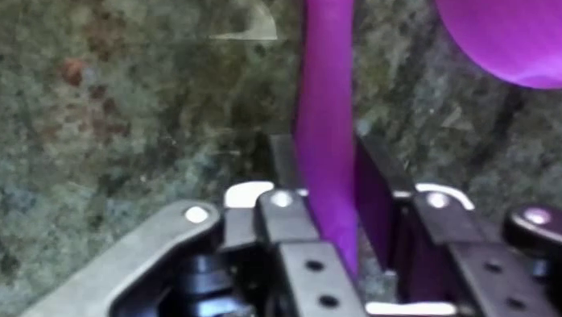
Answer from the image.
How far is the point at (345, 282) from me, looking through this camera? Give it in cm. 9.7
depth of the point at (187, 265)
Give it in cm. 11.1
Estimate how far the point at (75, 235) lies from the point at (345, 282) in the physical scene. Give it in cm. 9.8
Tell me how far into the scene the point at (233, 82) sits, measured from the camera. Give it in cm. 17.0
Estimate the camera's range to the point at (75, 235). Give it in cm. 16.7
